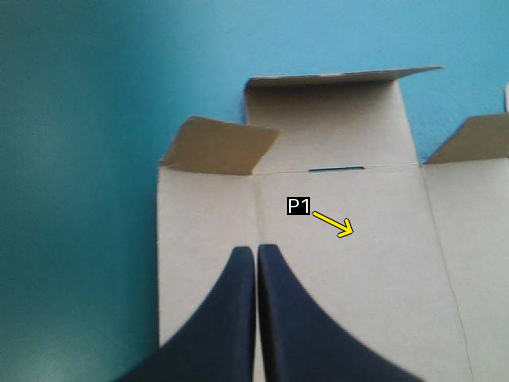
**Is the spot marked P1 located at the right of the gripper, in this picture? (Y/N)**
Y

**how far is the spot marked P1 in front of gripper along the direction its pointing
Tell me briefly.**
228 millimetres in the pointing direction.

